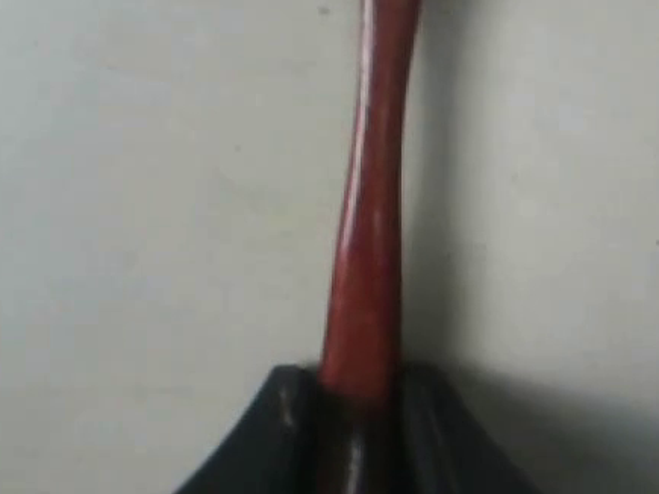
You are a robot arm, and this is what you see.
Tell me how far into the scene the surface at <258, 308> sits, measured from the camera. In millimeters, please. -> The depth is 128 millimeters.
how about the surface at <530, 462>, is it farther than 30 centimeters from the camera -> No
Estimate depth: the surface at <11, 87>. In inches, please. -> The surface at <11, 87> sits about 4.9 inches away.
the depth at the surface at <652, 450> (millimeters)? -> I'd say 128 millimeters.
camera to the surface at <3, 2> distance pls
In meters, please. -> Depth: 0.121 meters.
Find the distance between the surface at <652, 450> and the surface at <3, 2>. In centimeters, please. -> My estimate is 13.0 centimeters.
